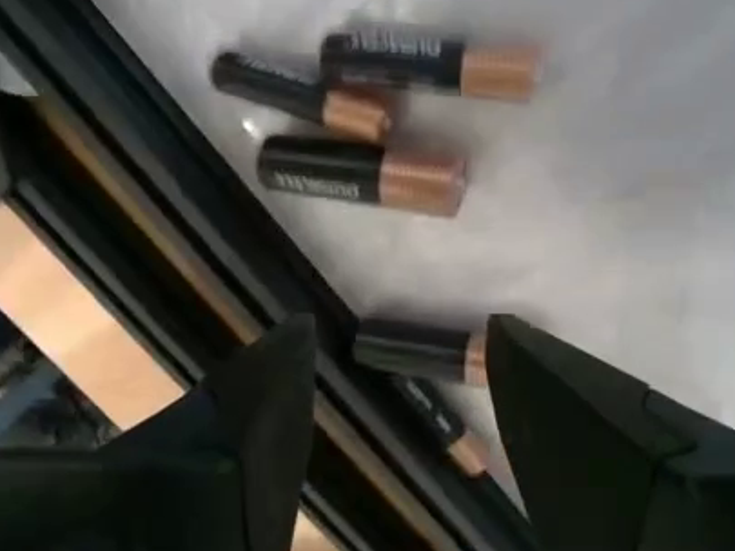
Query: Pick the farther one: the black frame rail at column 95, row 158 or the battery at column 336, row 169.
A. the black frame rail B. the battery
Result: A
